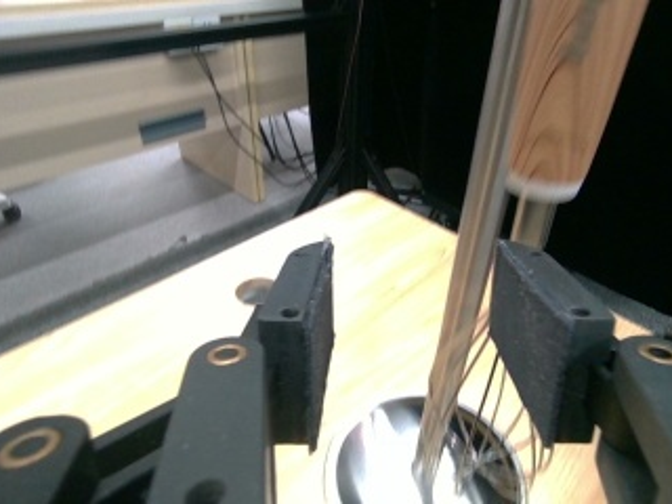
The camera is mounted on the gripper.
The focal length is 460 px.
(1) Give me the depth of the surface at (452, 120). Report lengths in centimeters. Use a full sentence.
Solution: The camera sees the surface at (452, 120) at a depth of 130.7 cm.
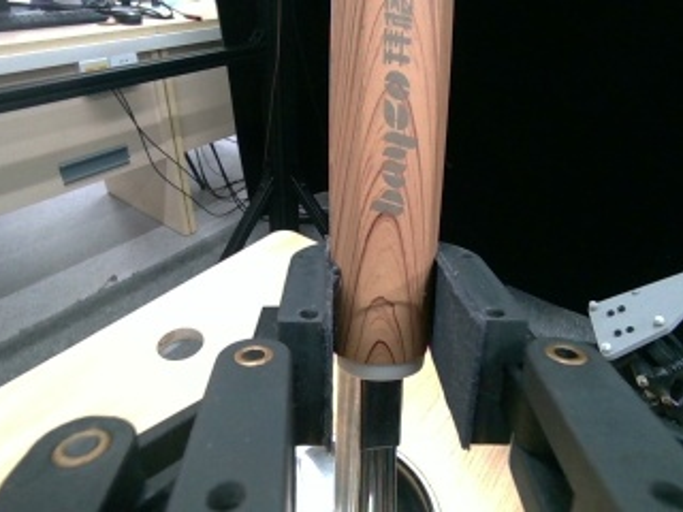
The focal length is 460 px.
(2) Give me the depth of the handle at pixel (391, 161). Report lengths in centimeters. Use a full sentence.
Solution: The camera sees the handle at pixel (391, 161) at a depth of 9.1 cm.
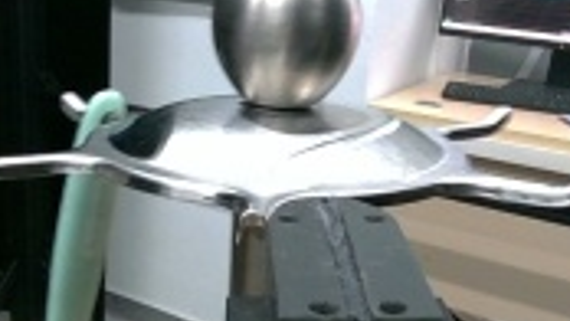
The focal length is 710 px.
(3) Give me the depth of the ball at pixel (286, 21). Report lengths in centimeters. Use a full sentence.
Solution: The camera sees the ball at pixel (286, 21) at a depth of 14.8 cm.
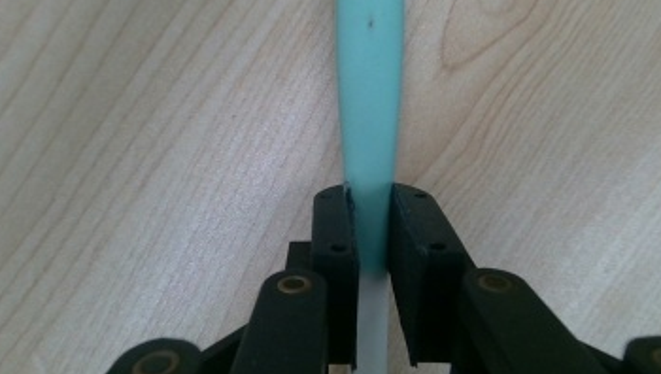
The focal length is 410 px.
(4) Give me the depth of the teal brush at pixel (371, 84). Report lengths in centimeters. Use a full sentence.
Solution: The camera sees the teal brush at pixel (371, 84) at a depth of 9.3 cm.
